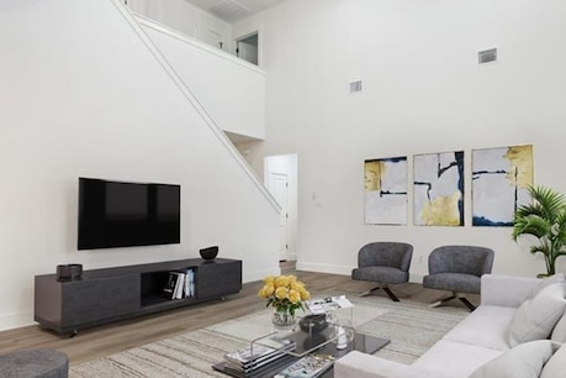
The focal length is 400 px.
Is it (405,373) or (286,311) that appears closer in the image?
(405,373)

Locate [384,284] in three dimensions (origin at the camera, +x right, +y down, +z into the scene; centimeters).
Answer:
(139, 133, 556)

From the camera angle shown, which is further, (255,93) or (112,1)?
(255,93)

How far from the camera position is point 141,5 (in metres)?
7.58

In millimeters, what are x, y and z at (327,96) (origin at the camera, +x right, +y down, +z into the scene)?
(805, -1692, 7566)

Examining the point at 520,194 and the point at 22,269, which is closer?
the point at 22,269

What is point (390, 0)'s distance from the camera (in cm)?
699

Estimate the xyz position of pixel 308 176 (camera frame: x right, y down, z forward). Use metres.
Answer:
(0.48, -0.24, 7.73)

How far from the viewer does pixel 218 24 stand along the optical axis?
9.01 metres

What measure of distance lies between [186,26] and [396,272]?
21.3 ft

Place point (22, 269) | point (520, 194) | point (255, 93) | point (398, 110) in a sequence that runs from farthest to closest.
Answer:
point (255, 93)
point (398, 110)
point (520, 194)
point (22, 269)

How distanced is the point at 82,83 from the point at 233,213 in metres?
2.82

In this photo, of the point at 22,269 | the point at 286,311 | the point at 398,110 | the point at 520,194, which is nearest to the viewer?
the point at 286,311

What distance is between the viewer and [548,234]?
16.0 feet

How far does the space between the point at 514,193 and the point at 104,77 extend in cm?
557

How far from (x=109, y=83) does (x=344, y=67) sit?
14.0 feet

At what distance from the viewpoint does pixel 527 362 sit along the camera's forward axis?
4.85 ft

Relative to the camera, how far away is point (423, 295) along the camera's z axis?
547 centimetres

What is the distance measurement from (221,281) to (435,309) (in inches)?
102

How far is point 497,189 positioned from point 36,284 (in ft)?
19.4

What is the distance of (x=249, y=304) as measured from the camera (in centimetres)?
489

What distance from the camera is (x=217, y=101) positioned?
7358 mm

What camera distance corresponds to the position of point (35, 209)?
13.0ft
